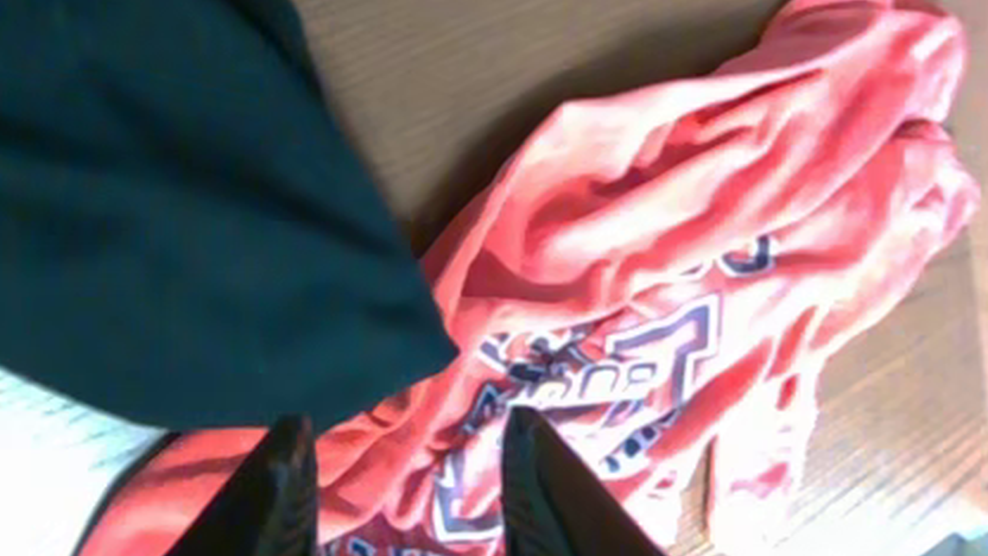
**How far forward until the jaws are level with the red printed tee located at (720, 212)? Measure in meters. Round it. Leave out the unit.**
0.25

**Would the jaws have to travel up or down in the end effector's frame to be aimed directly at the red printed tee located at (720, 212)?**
down

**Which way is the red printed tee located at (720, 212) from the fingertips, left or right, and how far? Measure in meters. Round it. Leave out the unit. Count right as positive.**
0.15

